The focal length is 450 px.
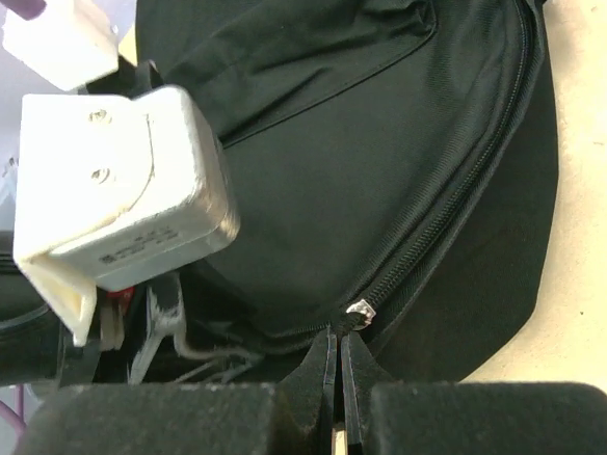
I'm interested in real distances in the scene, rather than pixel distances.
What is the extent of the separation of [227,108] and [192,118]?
25.0 cm

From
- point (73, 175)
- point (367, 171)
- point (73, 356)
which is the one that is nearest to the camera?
point (73, 175)

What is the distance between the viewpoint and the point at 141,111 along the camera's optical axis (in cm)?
11.7

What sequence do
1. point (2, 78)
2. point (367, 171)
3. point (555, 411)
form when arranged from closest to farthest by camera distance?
point (555, 411) < point (367, 171) < point (2, 78)

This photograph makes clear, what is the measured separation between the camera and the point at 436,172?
249mm

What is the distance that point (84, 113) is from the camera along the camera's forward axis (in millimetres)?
117

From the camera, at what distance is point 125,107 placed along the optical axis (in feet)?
0.384

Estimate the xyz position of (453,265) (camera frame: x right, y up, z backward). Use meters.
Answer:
(0.082, -0.021, -0.238)

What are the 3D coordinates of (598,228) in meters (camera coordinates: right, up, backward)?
(0.160, 0.000, -0.229)

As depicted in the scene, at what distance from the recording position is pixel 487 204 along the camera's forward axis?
9.25 inches

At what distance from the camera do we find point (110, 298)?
14.8 centimetres

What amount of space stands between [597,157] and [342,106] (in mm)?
165

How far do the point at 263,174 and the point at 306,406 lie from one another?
0.267 metres

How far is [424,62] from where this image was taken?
289 millimetres

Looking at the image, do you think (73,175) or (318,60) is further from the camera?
(318,60)

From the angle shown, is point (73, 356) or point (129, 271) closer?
point (129, 271)

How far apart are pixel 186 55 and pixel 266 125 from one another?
92mm

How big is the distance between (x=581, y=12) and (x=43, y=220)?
0.306 meters

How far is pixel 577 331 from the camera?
0.224 metres

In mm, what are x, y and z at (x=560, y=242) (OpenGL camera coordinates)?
(144, -8, -239)

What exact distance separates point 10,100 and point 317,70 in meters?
0.452

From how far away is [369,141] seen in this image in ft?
0.970

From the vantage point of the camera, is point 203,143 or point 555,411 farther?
point 203,143
